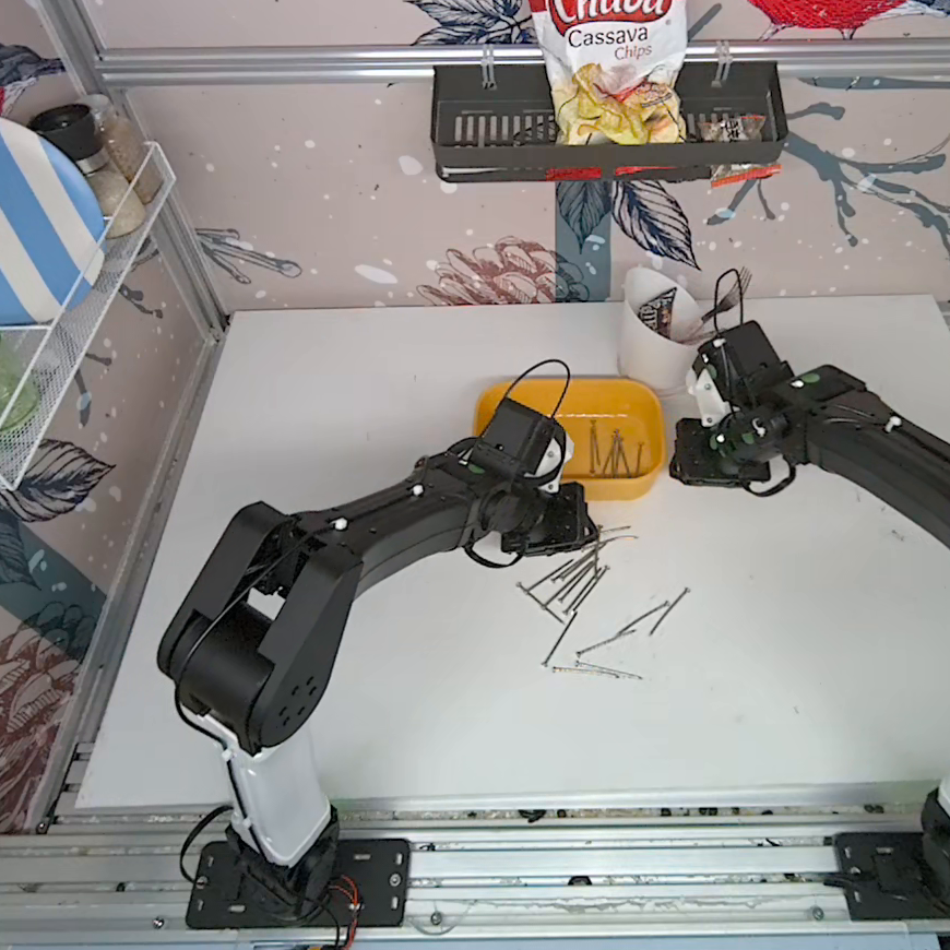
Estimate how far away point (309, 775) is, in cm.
61.1
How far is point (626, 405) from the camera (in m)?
1.09
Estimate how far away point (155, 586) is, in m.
0.96
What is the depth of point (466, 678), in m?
0.89
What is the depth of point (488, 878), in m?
0.77
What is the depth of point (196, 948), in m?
0.73
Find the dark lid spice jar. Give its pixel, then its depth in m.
(90, 130), 0.801 m
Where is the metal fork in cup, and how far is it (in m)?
(734, 293), 1.077 m
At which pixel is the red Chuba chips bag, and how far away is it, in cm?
(609, 0), 81.4 cm
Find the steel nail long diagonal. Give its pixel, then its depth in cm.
(622, 630), 91.2 cm
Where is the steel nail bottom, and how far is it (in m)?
(590, 668), 0.889 m
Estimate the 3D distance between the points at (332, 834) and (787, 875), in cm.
43.2
